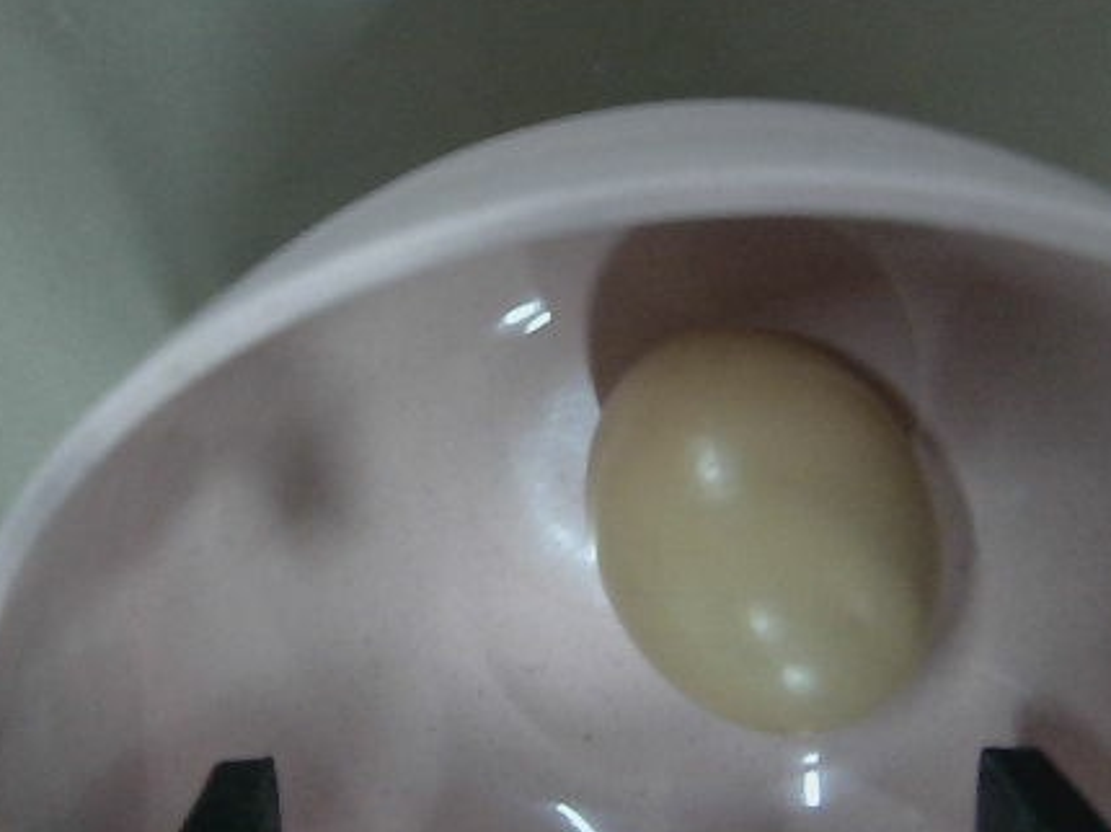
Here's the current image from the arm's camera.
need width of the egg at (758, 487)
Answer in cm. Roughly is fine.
~4 cm

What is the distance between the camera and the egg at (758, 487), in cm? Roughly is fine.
~14 cm

